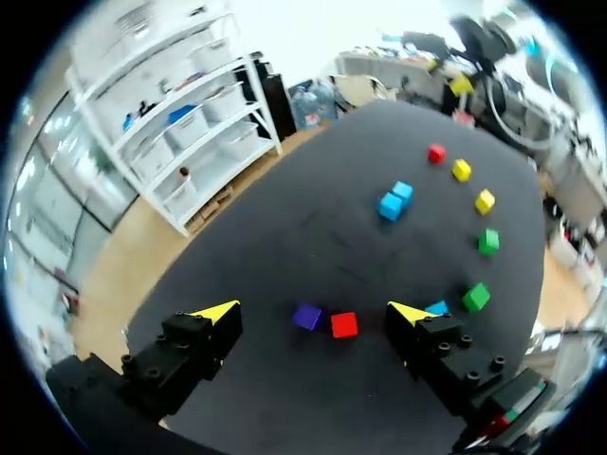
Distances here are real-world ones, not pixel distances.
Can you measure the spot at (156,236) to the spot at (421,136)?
Best guess: 216.8cm.
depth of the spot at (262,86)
Looks like 134.8cm.
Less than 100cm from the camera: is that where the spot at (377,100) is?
Yep
